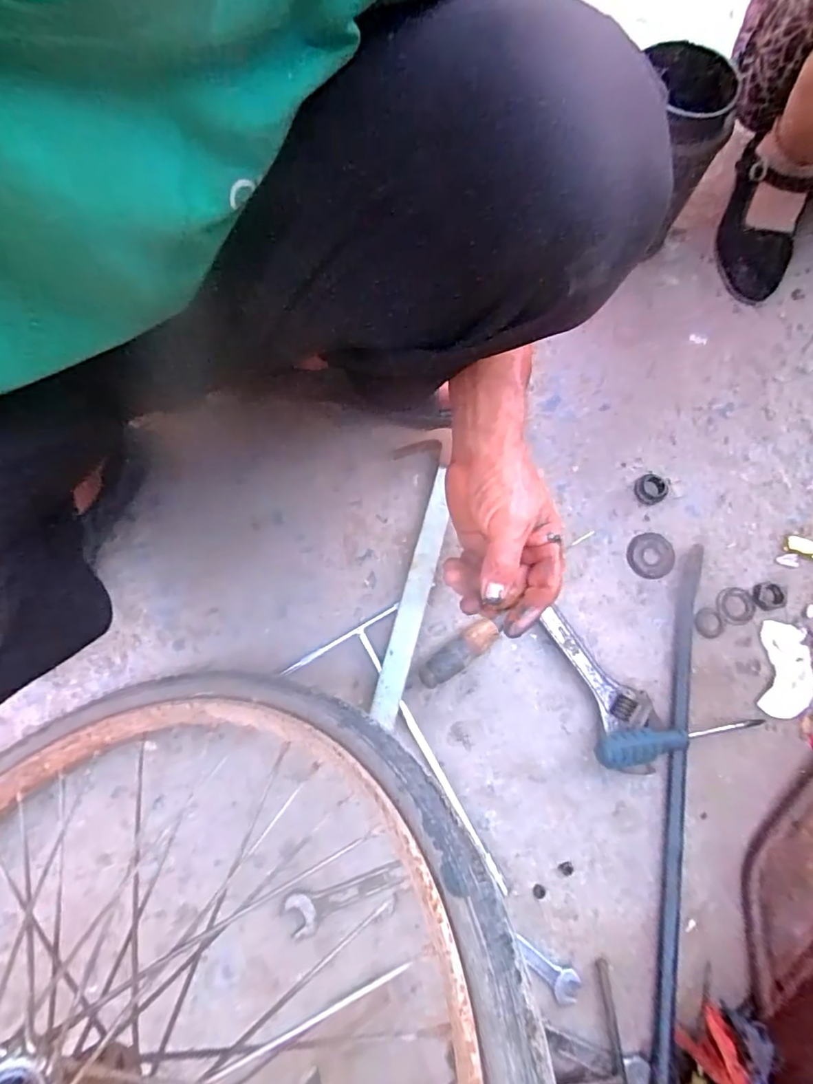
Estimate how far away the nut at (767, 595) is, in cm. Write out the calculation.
Endpoints: (751, 594), (787, 594)
Real size ≈ 3.9 cm
Apparent size = 787 - 751 = 36 px
Focal length ≈ 520 px
Distance from the camera = focal length · real size / apparent size = 520 · 3.9 / 36 = 56.3 cm
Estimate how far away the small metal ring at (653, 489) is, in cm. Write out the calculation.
Endpoints: (633, 489), (669, 489)
Real size ≈ 4.1 cm
Apparent size = 669 - 633 = 36 px
Distance from the camera = focal length · real size / apparent size = 520 · 4.1 / 36 = 59.2 cm
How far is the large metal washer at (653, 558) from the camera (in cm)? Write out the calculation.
Endpoints: (625, 556), (675, 556)
Real size ≈ 5.6 cm
Apparent size = 675 - 625 = 50 px
Distance from the camera = focal length · real size / apparent size = 520 · 5.6 / 50 = 58.2 cm
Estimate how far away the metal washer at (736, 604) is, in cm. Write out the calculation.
Endpoints: (715, 606), (755, 606)
Real size ≈ 4.4 cm
Apparent size = 755 - 715 = 40 px
Distance from the camera = focal length · real size / apparent size = 520 · 4.4 / 40 = 57.2 cm
